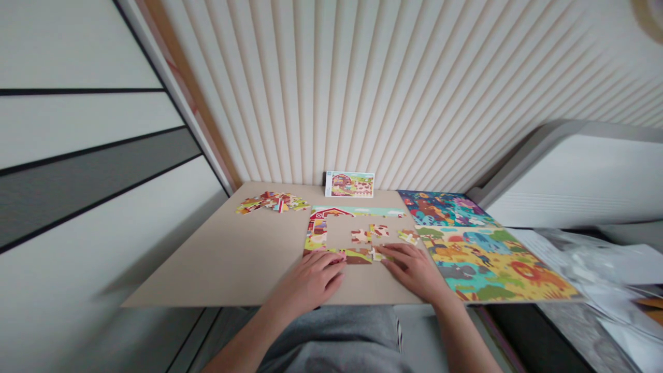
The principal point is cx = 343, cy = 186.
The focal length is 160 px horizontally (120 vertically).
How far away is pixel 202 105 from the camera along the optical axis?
0.40 metres

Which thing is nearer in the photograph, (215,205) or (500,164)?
(215,205)

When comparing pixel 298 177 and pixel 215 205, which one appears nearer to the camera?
pixel 215 205

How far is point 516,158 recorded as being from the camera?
1.692 feet

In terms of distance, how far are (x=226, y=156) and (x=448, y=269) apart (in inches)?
29.37

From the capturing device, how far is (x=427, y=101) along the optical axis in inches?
16.59

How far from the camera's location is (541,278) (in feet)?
1.25

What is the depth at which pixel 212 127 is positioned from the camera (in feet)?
1.47

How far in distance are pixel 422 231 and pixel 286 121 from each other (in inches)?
22.30

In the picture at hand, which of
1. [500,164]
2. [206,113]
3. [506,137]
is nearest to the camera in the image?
[206,113]

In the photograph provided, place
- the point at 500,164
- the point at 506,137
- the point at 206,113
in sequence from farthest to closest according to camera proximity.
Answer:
the point at 500,164 → the point at 506,137 → the point at 206,113

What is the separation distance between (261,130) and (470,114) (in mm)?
588

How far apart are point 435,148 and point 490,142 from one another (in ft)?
0.55

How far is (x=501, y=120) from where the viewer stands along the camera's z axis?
1.495 feet

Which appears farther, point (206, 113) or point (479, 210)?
point (479, 210)

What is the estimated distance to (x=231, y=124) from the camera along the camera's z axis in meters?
0.44

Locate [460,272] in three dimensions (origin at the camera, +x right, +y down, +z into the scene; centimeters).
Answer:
(26.9, 26.1, 36.9)

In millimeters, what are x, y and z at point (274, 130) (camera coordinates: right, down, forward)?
(-200, -217, 461)

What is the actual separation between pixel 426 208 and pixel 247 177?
2.155 ft

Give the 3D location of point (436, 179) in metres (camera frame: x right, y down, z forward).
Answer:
(0.360, -0.039, 0.624)

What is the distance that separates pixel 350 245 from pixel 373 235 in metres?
0.08

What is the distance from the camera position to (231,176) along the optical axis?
0.58 metres

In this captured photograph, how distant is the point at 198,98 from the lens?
389mm
